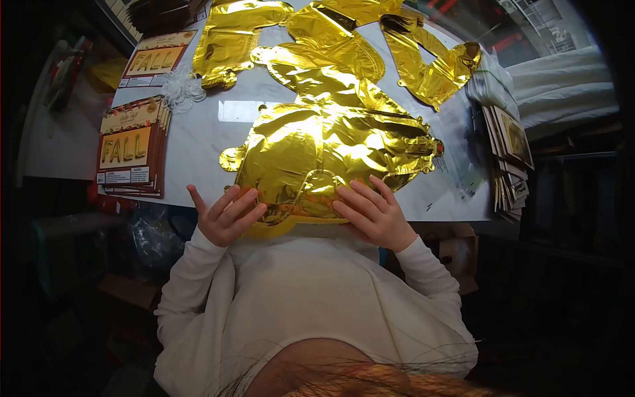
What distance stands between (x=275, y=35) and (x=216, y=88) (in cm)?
17.3

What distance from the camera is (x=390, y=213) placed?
1.062 feet

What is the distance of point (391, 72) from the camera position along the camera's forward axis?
0.382m

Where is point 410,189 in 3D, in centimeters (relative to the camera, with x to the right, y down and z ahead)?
(18.3, -0.5, 39.0)

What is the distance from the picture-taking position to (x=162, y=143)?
28.4cm

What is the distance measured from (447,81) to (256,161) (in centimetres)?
52.1

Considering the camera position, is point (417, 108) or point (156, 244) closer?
point (417, 108)

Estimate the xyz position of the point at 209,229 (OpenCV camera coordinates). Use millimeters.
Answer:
(-185, 63, 297)

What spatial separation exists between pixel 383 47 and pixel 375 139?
0.247 metres

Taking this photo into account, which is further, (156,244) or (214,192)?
(156,244)

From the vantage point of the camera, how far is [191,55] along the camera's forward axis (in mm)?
290

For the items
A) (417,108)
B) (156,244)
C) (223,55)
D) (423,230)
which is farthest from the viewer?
(423,230)

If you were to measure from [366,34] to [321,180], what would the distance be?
0.376m

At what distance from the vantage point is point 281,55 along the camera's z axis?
32.5 cm

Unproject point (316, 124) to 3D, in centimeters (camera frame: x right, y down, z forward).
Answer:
(-0.8, -11.9, 34.9)

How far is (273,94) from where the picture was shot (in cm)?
33.8

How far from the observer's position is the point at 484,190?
0.440m

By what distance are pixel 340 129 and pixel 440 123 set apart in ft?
0.846

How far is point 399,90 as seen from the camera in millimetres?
387

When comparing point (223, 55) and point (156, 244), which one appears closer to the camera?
point (223, 55)

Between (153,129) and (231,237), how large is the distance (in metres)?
0.256

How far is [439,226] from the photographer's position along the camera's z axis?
75.6cm

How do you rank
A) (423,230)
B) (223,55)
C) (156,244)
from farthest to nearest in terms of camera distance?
(423,230) > (156,244) > (223,55)
